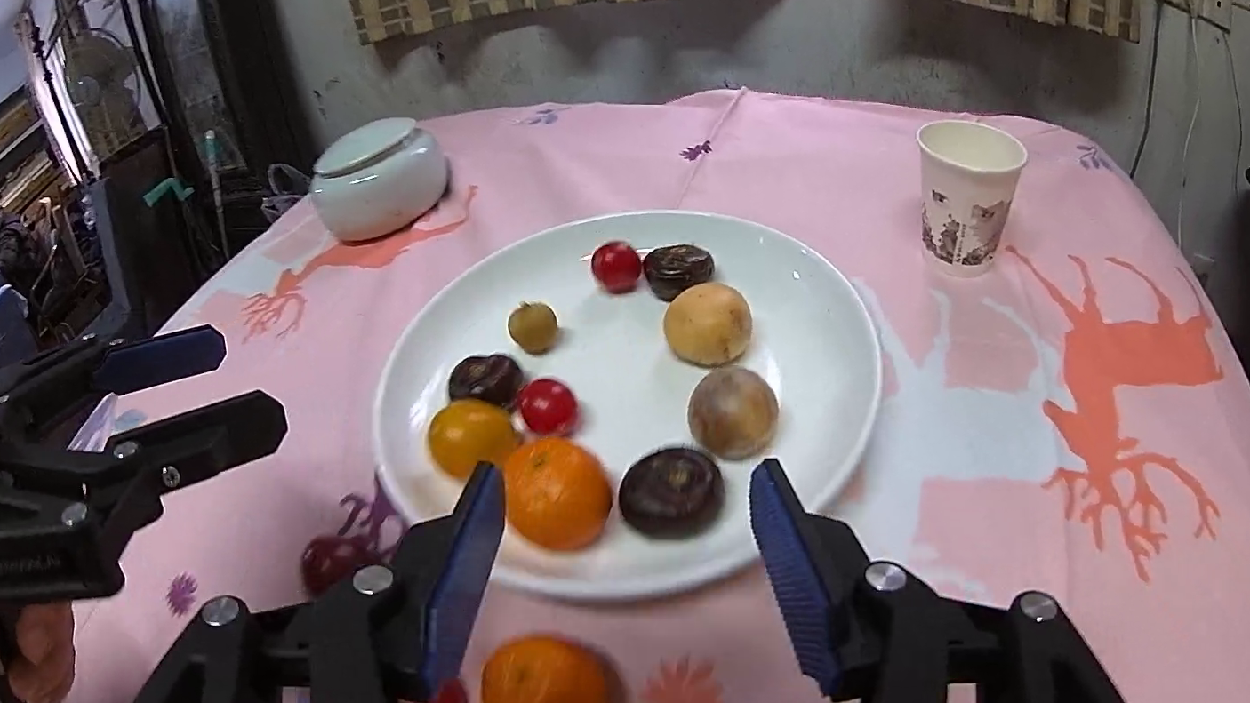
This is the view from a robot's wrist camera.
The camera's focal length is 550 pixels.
Input: How far is the tomato at (546, 401) from the larger dark fruit at (674, 490) (centimetres)?
Output: About 7.7cm.
Input: 10cm wide hole, the larger dark fruit at (674, 490) pass or not
Reply YES or NO.
Output: YES.
Input: Measure the white plate at (817, 349) to the tan round fruit at (709, 321), straight line. Measure in centimetres.
Output: About 5.9cm.
